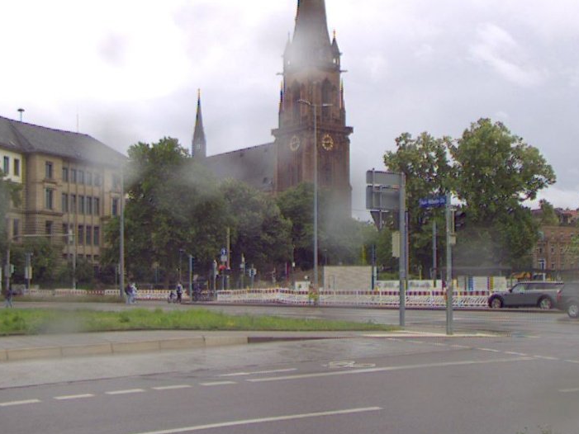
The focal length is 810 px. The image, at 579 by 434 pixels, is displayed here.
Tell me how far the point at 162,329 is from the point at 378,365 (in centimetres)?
556

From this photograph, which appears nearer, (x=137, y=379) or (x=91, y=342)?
(x=137, y=379)

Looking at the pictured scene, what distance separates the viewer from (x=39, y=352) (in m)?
14.3

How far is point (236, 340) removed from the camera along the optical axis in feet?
54.5

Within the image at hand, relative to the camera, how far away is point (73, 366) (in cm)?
1237

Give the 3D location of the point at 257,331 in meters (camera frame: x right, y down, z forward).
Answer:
(-0.71, 2.31, 17.01)

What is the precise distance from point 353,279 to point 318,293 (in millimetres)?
5585

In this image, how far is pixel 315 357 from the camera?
13278 millimetres

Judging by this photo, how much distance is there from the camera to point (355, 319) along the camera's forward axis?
22296 millimetres

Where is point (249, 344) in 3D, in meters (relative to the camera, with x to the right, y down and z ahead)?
(-0.79, 2.32, 15.20)

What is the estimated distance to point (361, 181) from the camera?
93.5 feet

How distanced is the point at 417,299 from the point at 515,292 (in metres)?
8.49

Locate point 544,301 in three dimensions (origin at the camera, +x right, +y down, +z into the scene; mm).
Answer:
(11573, 3779, 38085)

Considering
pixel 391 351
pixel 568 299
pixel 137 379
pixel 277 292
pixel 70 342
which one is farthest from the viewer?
pixel 277 292

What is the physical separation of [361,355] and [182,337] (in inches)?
170

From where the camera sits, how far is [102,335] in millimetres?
15169

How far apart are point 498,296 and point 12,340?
3198cm

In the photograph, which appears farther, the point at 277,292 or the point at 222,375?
the point at 277,292

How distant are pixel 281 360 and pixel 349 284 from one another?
4409cm

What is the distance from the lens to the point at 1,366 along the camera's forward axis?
46.0ft

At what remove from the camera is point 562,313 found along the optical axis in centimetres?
3210

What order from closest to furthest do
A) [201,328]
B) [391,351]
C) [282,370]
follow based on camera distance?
1. [282,370]
2. [391,351]
3. [201,328]

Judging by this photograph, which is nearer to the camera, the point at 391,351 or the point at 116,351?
the point at 391,351
